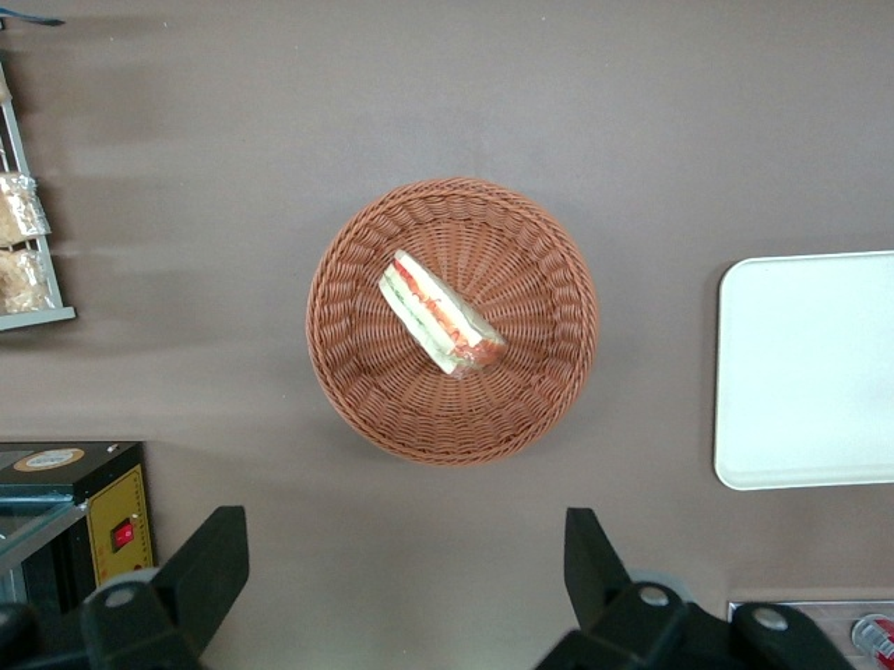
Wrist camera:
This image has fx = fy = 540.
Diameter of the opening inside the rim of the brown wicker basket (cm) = 27.4
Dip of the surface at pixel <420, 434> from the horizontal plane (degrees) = 54
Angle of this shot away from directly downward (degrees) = 9
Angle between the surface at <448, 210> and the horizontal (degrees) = 61
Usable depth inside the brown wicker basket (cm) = 4.6
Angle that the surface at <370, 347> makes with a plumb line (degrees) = 86
